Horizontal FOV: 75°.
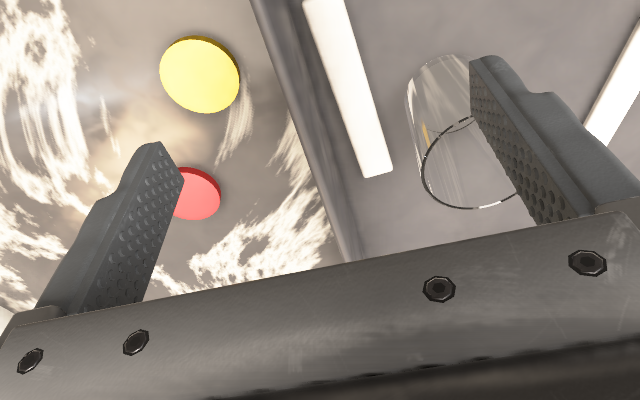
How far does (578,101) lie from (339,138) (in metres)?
0.183

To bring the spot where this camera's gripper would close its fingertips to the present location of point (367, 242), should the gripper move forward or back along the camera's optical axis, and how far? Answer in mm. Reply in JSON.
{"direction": "forward", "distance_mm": 264}

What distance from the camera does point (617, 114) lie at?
316 millimetres

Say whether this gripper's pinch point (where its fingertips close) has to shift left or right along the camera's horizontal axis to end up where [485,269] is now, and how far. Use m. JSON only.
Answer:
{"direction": "right", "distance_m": 0.027}

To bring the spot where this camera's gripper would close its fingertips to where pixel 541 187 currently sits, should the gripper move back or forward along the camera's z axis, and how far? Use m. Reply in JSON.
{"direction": "back", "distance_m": 0.056}

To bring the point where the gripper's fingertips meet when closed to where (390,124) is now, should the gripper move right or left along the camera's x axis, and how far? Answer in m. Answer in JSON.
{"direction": "right", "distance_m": 0.058}

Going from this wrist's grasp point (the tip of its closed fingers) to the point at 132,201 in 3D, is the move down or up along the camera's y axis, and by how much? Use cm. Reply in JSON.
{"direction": "down", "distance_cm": 2.7}

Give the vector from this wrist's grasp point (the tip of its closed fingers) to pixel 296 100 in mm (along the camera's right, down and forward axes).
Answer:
(-10, -26, 72)

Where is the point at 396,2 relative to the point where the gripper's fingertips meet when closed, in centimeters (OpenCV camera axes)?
(5.2, -10.0, 11.6)

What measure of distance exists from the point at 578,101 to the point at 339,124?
18.2 cm

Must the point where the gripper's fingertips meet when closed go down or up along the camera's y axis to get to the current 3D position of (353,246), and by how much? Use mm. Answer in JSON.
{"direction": "down", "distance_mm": 65}

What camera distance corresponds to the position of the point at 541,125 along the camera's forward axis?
102 millimetres

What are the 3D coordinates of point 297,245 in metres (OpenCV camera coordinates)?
(-0.023, 0.047, 0.430)

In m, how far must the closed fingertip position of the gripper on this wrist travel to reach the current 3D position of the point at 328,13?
0.144

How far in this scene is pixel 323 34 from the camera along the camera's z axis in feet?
0.893

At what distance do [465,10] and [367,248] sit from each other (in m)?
0.232

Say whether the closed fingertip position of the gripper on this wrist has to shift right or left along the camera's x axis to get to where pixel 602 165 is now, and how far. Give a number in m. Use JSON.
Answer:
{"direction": "right", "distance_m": 0.062}

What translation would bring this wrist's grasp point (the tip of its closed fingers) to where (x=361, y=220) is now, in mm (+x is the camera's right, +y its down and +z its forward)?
(42, 46, 243)

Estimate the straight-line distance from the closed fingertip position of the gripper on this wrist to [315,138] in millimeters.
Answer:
105

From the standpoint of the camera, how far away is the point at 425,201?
0.381 m
